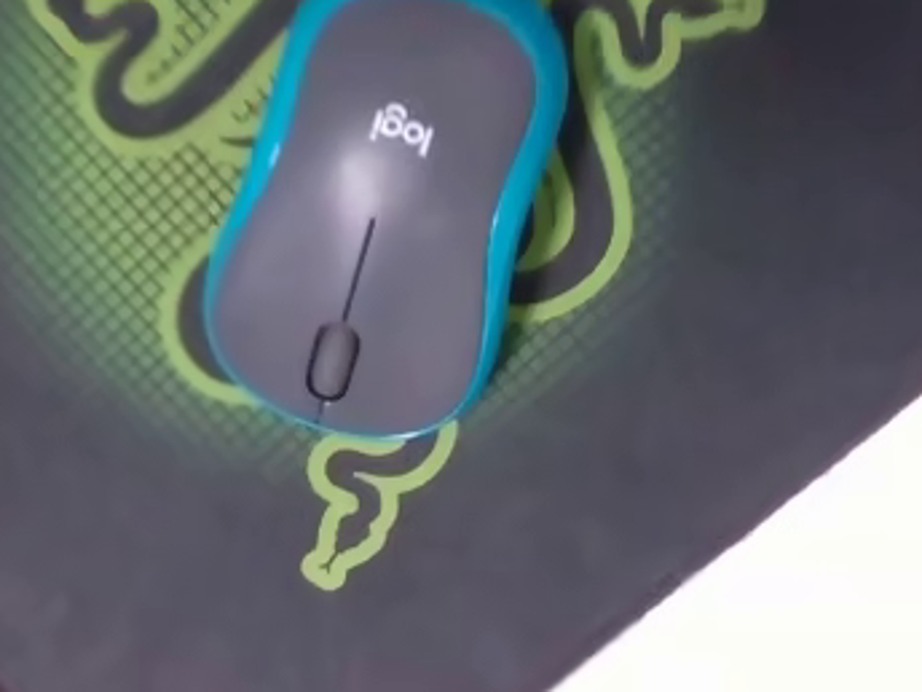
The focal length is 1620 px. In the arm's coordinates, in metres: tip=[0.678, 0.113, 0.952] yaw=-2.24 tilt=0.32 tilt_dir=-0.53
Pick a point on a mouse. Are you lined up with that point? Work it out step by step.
Mouse: at (365, 245)
Going straight down, the gripper lands at: (453, 270)
Offset right in the image ~ -0.016 m
Offset up in the image ~ 0.004 m
Image right, in the arm's axes = (cos(yaw), sin(yaw)) = (cos(-2.24), sin(-2.24)) = (-0.620, -0.784)
Image up, in the arm's axes = (-sin(yaw), cos(yaw)) = (0.784, -0.620)
Move = offset right * image right + offset up * image up = -0.016 * (-0.620, -0.784) + 0.004 * (0.784, -0.620) = (0.013, 0.010) m
Target = tip + move = (0.678, 0.113) + (0.013, 0.010) = (0.691, 0.123) m
Length of the move = sqrt(0.013**2 + 0.010**2) = 0.016 m
Lined up (within 0.02 m)? 0.016 < 0.02, so yes
